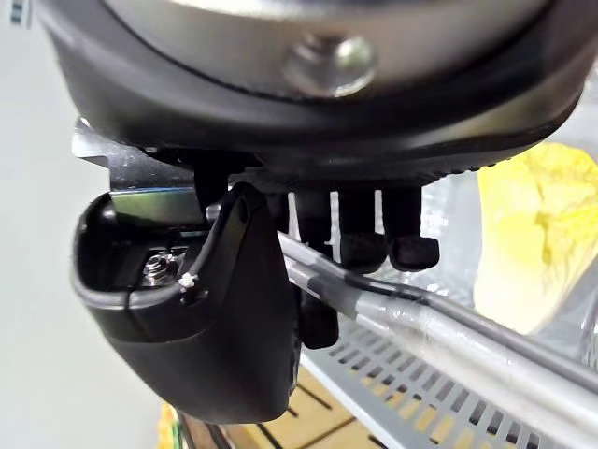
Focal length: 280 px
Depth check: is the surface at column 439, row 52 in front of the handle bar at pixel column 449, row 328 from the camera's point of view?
Yes
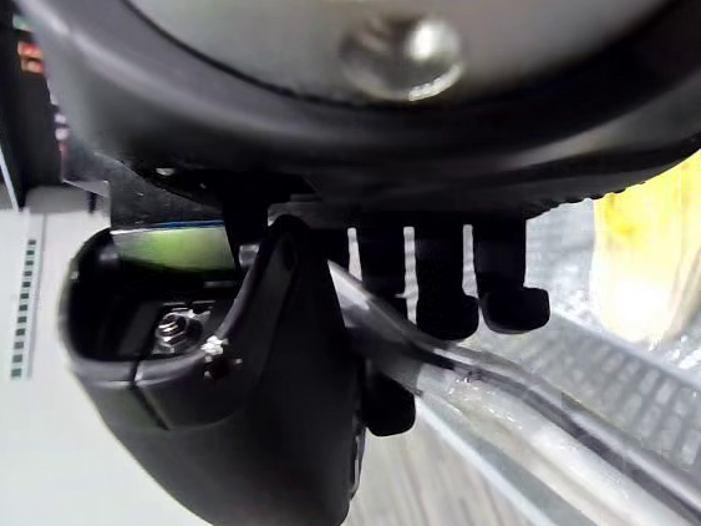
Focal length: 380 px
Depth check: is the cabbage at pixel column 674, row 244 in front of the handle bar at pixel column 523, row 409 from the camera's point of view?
No
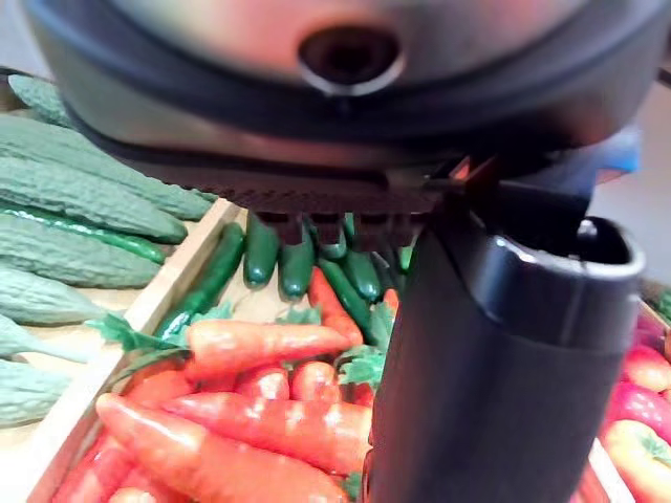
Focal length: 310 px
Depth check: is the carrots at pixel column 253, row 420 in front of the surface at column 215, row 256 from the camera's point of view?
Yes
